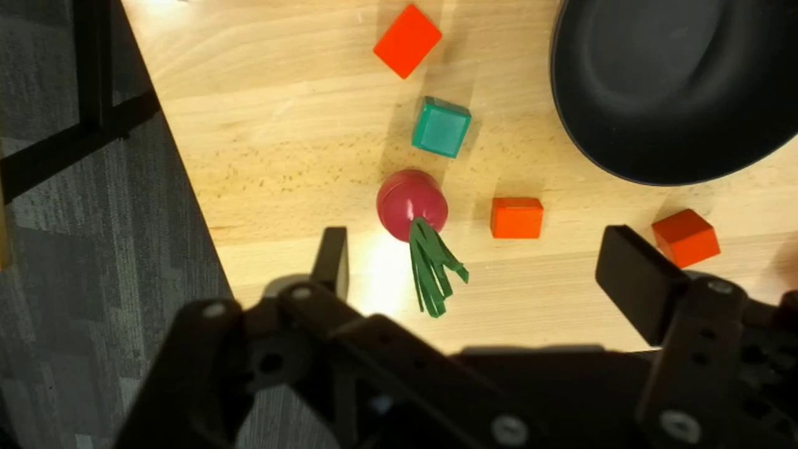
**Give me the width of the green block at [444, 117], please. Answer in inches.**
1.4 in

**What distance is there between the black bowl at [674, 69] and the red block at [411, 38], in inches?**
7.3 in

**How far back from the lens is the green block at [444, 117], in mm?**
314 mm

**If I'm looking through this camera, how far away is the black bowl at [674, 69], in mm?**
315 mm

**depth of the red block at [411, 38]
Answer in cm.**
27.9 cm

